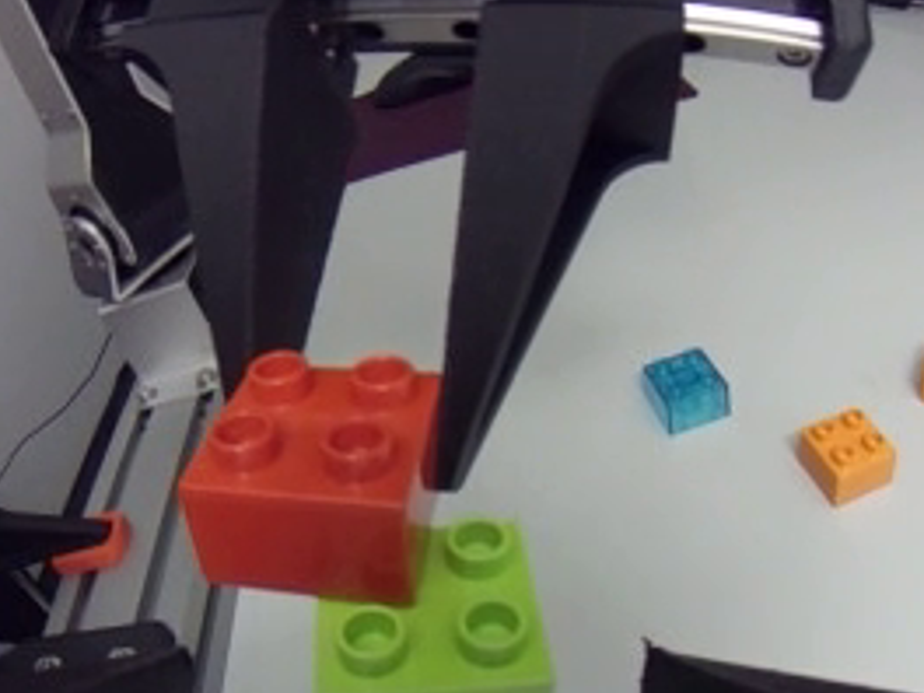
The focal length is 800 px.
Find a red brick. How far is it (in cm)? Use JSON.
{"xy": [313, 470], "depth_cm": 10.8}
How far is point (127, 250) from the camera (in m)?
0.394
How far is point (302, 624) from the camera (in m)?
0.341
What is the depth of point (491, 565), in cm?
11.7
